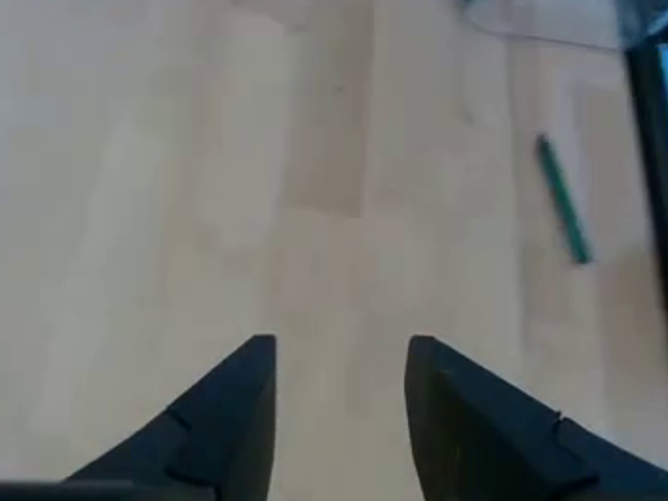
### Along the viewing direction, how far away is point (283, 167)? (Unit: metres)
0.344m

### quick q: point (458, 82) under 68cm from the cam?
yes

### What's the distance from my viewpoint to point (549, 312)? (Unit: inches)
13.9in

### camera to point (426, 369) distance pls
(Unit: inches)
3.7in

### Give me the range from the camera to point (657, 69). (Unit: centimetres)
46.1cm

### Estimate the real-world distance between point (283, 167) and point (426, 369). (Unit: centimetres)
26.2cm

